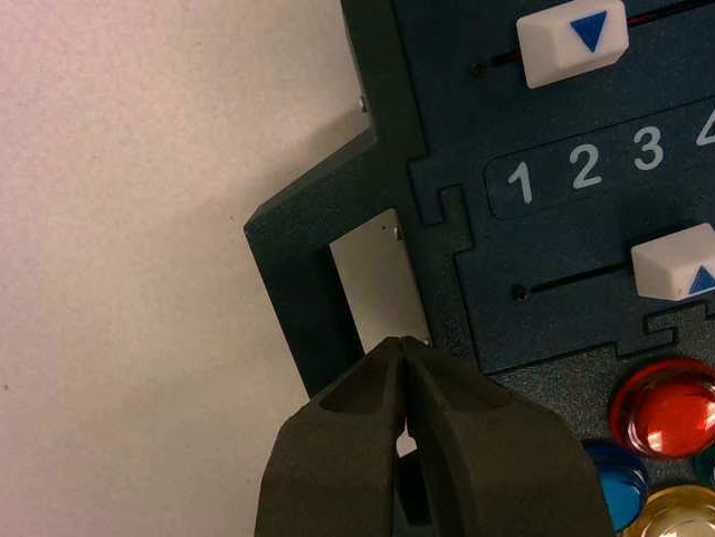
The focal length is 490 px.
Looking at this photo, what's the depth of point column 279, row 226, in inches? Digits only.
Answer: 4.3
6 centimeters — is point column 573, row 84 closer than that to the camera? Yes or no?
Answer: no
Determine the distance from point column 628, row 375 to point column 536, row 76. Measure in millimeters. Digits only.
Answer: 85
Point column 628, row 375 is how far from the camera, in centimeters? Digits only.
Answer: 12.9
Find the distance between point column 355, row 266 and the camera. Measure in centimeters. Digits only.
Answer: 21.2
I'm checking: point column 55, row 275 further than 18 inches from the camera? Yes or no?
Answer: no
